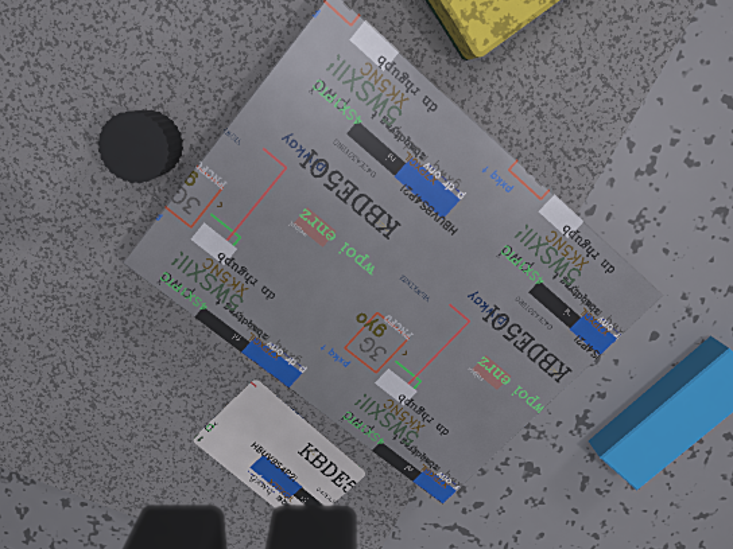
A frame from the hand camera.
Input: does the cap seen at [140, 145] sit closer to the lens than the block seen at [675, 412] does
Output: yep
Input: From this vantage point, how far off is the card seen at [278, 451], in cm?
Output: The depth is 34.7 centimetres.
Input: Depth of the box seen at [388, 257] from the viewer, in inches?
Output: I'd estimate 11.7 inches.
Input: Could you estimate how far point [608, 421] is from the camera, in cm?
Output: The camera is 35.2 centimetres from point [608, 421].
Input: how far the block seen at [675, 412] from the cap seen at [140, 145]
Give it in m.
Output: Looks like 0.298 metres.
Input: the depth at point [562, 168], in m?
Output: It's 0.309 metres away.
